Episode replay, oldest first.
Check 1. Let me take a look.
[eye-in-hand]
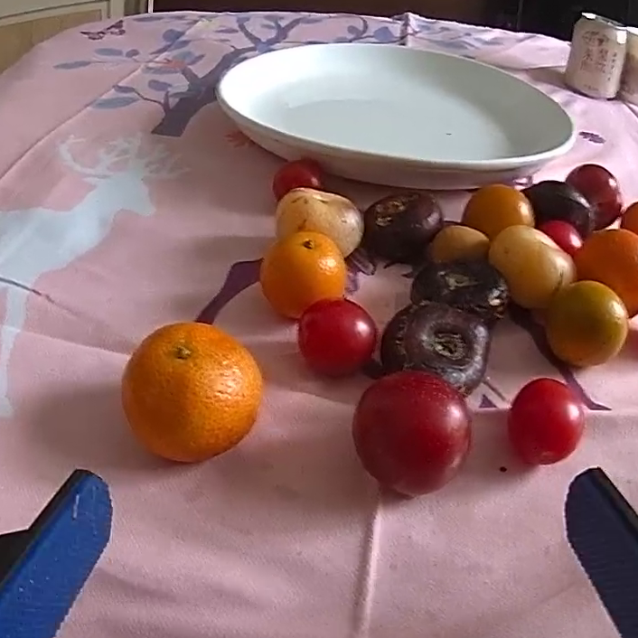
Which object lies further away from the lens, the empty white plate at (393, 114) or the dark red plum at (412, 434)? empty white plate
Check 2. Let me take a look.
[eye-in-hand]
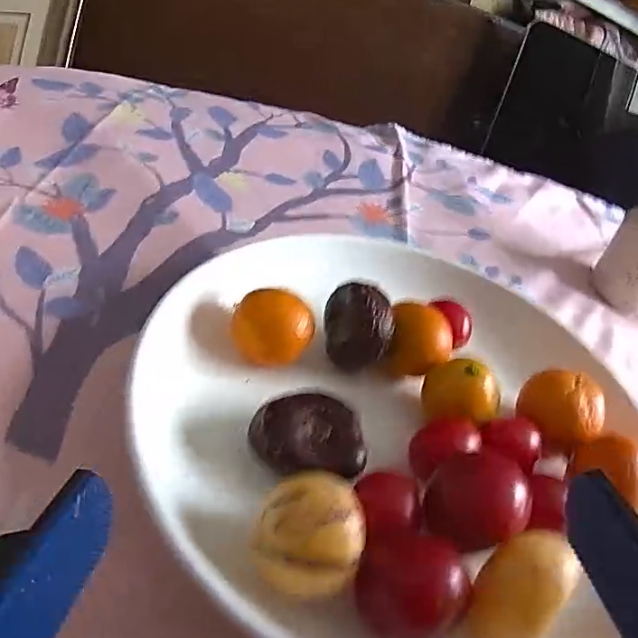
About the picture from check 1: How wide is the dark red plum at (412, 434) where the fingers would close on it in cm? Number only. 3.6
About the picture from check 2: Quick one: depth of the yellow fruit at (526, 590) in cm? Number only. 15.8
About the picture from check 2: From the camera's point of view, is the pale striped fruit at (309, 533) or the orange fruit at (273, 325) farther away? orange fruit
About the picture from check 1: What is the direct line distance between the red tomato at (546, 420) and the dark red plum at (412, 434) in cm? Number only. 5.2
